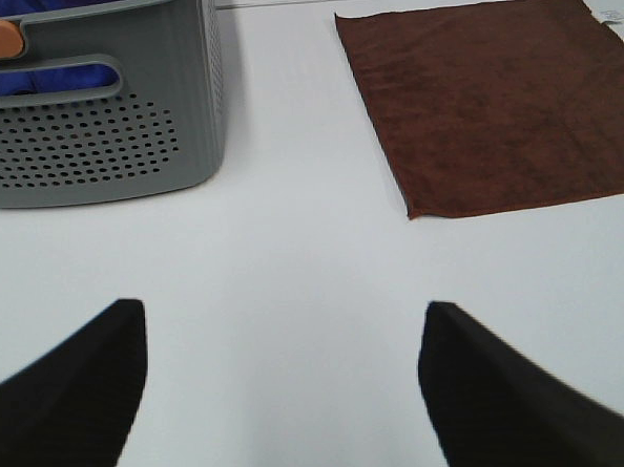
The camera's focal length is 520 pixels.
displacement to the basket at pixel 88,109, fingertip origin, gripper axes
Measure in inches.
I can touch the basket at pixel 88,109 with my fingertips by moving 5.5 inches left, 0.0 inches up and 10.9 inches forward.
